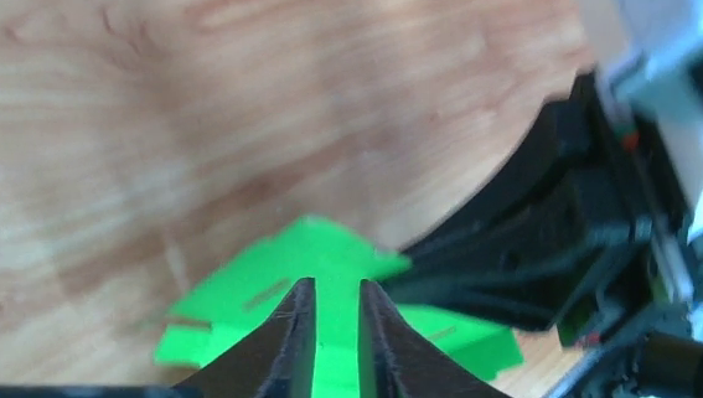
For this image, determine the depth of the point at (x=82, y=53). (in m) approx. 0.246 m
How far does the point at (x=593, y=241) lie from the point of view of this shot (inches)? approx. 5.9 in
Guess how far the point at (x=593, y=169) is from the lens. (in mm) approx. 159 mm
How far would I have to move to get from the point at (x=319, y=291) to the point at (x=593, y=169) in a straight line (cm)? approx. 12.4 cm
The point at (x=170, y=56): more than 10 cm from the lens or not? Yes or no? yes
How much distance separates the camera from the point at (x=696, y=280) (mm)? approx. 146 mm
